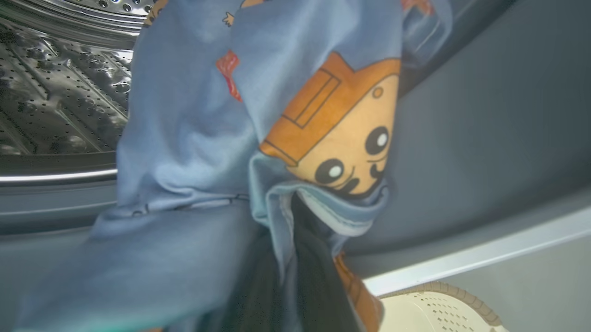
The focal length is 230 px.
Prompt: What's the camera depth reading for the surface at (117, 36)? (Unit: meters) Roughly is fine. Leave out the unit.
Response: 0.27

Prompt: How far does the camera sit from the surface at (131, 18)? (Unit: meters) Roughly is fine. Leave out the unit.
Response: 0.27

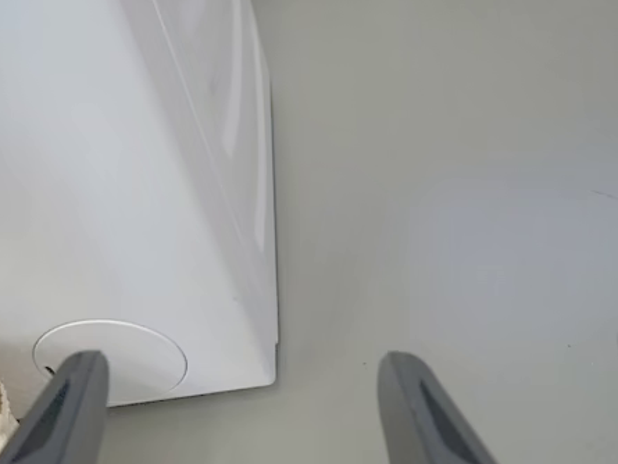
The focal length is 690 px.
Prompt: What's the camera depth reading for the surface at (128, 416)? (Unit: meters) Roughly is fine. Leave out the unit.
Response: 0.54

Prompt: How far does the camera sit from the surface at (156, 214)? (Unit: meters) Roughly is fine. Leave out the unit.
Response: 0.37

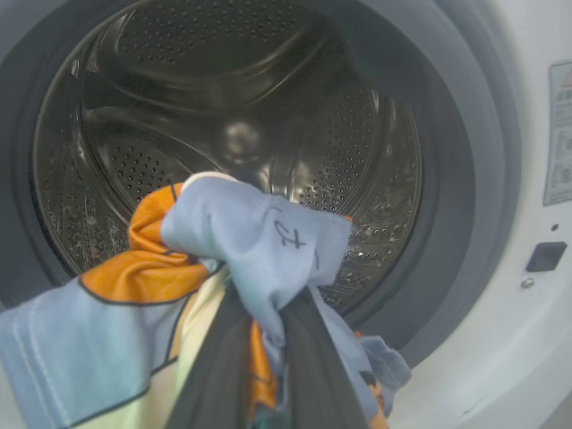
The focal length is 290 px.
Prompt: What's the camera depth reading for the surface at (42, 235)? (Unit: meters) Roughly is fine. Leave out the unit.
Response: 0.21

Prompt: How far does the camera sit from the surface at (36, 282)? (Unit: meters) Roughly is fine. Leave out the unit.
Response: 0.20

